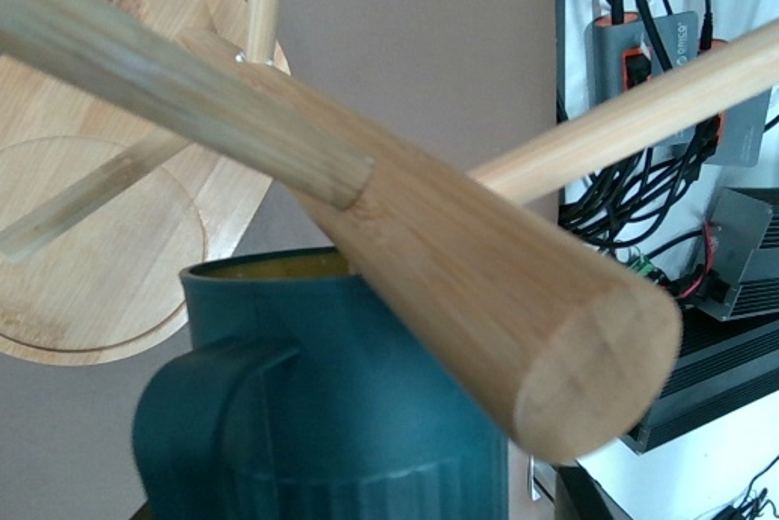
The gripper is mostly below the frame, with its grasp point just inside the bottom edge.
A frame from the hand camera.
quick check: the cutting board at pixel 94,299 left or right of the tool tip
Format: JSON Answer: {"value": "left"}
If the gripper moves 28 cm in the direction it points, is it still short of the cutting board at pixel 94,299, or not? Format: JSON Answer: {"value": false}
